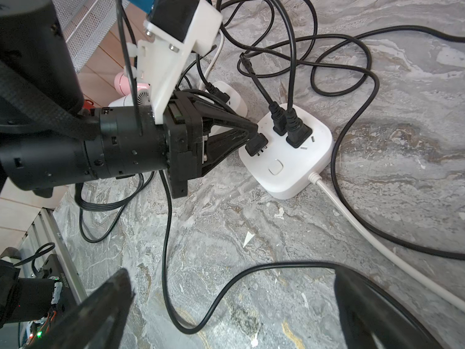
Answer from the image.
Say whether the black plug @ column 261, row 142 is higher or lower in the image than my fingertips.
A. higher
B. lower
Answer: A
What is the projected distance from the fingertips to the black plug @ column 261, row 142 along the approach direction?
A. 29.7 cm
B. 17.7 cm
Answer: B
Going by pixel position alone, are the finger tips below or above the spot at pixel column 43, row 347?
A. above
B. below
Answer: A
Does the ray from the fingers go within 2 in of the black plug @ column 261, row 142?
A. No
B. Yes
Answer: B
